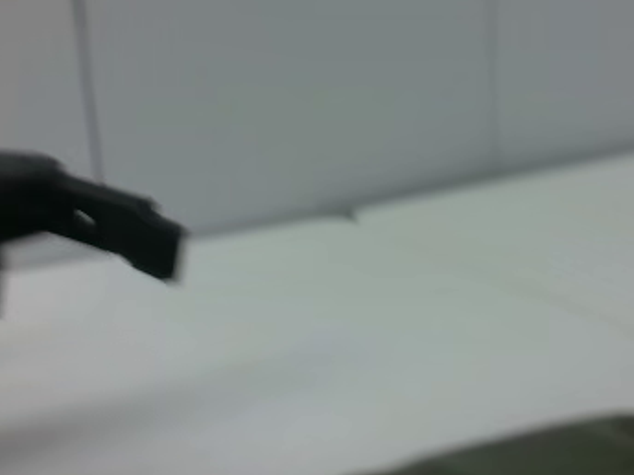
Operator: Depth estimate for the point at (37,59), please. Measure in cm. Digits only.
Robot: 80.9
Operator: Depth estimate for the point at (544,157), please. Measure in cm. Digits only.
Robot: 106.7
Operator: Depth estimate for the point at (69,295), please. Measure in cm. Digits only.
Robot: 77.4
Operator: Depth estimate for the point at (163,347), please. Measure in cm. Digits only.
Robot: 67.2
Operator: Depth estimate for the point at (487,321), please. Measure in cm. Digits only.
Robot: 68.7
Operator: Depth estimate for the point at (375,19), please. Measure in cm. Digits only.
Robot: 93.9
